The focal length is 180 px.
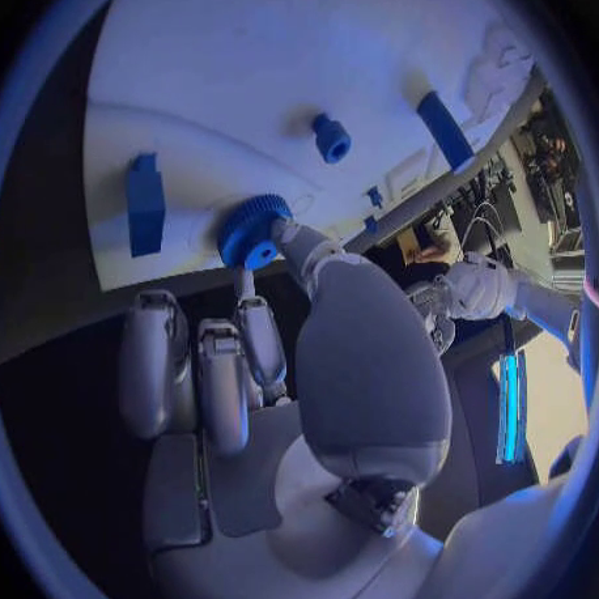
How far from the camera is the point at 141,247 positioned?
0.047 meters

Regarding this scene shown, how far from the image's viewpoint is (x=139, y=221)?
3.9 cm

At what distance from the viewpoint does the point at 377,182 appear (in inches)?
6.72

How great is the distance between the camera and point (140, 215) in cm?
3.8
